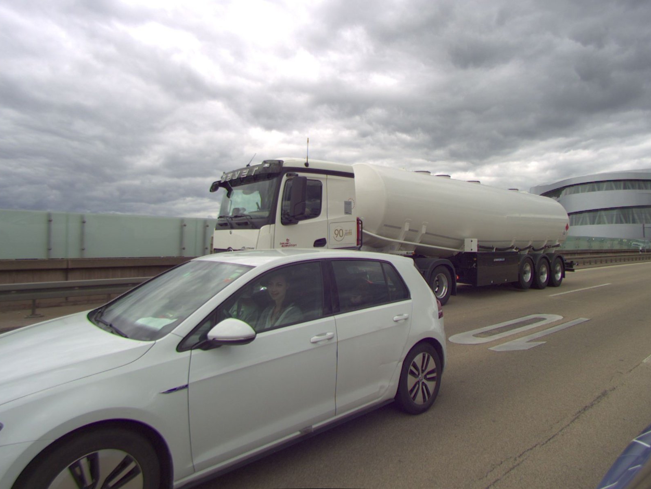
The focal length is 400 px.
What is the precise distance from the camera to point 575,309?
937 centimetres

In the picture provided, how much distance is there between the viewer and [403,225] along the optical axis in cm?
956

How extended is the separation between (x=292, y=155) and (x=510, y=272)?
8314mm

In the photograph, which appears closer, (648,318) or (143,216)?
(648,318)

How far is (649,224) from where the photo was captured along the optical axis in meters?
40.8

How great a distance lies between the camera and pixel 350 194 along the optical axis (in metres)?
8.08

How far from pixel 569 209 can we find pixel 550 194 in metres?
0.88

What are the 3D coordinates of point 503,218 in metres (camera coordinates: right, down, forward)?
(5.28, -0.76, 12.00)

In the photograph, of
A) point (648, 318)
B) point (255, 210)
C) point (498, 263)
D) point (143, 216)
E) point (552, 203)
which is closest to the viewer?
point (255, 210)

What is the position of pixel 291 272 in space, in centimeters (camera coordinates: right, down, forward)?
(-25, 19, 293)

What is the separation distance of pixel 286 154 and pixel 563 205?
42.5 ft

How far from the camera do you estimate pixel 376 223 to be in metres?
9.38

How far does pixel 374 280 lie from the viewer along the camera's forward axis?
4748 millimetres

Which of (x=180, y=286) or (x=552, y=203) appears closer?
(x=180, y=286)

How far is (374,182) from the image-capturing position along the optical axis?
30.8 feet

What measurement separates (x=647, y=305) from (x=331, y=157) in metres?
8.50

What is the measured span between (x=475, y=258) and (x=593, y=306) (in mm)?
2907

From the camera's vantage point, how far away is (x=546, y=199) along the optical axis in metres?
14.7

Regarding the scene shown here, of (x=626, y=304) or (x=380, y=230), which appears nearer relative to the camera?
(x=380, y=230)

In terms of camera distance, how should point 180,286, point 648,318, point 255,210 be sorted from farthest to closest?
point 648,318, point 255,210, point 180,286

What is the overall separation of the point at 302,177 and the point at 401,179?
10.5 feet

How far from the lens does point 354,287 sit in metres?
4.47

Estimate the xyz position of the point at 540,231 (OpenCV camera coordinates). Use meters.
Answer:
(7.30, -0.43, 13.79)
